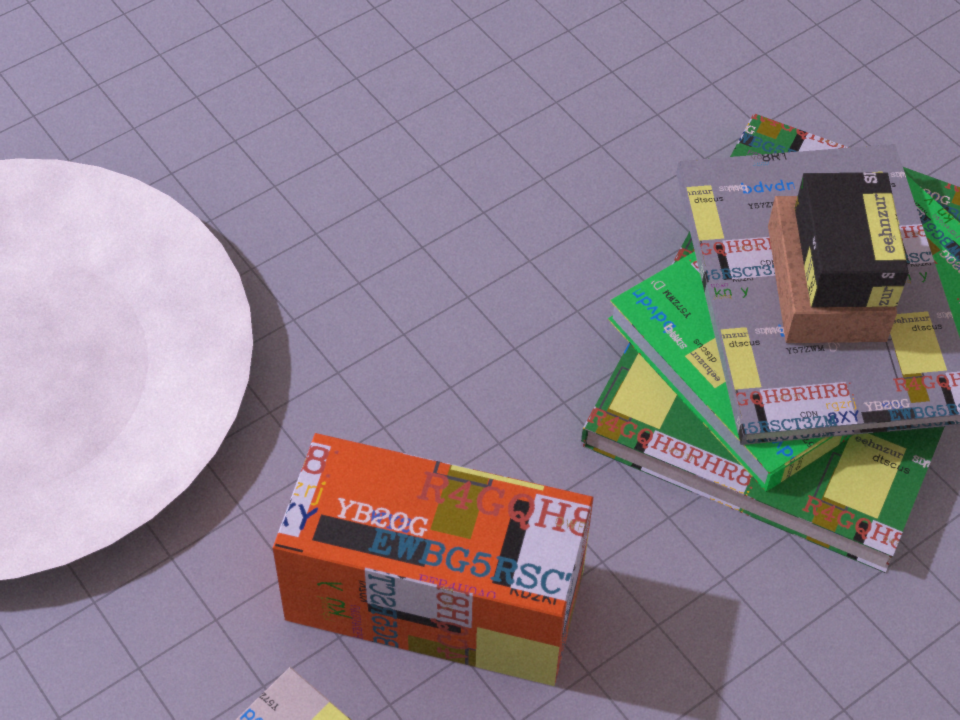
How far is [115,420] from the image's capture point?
0.882 metres

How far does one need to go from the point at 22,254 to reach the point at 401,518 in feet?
0.975

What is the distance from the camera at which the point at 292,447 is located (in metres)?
0.879

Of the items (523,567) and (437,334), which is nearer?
(523,567)

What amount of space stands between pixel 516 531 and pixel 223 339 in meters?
0.211

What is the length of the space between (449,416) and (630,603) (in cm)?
13.6

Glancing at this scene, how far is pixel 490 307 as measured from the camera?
0.931 metres

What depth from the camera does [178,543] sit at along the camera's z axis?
2.779 feet

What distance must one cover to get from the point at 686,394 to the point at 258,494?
0.218 meters

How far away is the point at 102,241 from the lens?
37.01 inches

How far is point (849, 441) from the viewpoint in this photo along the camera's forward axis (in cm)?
86.6

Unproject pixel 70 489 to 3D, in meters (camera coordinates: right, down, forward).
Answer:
(-0.200, 0.063, 0.855)

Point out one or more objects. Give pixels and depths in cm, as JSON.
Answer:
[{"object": "book", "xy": [815, 373], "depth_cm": 85.6}]

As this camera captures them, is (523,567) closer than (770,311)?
Yes

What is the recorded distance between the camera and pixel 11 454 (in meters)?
0.869

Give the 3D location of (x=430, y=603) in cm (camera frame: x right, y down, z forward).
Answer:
(-2.2, 10.7, 77.0)

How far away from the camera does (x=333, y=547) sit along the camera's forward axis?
0.765 metres

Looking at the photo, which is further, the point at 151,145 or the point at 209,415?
the point at 151,145
